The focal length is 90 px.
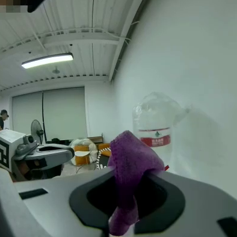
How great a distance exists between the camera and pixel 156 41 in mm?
764

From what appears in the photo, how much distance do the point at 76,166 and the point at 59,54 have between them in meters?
2.82

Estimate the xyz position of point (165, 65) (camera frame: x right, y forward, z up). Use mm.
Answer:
(415, 692, 493)

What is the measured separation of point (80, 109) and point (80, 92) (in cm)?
68.0

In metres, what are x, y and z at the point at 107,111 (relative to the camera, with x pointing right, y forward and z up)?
(-0.425, 3.469, 0.286)

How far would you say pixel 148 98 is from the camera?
0.51 m

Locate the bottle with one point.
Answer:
[156, 131]

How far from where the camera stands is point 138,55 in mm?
1239

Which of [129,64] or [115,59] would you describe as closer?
[129,64]

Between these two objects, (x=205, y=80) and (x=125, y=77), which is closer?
(x=205, y=80)

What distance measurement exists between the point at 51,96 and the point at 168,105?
4.26 meters

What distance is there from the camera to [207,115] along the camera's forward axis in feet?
1.22

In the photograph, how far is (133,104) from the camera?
60.82 inches

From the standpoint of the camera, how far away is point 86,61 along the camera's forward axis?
8.080 ft

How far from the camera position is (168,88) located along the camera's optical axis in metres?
0.70

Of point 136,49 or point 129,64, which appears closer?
point 136,49

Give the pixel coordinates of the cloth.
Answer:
[130,164]

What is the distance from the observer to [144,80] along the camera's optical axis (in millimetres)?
1111

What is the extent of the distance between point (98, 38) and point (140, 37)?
0.84m
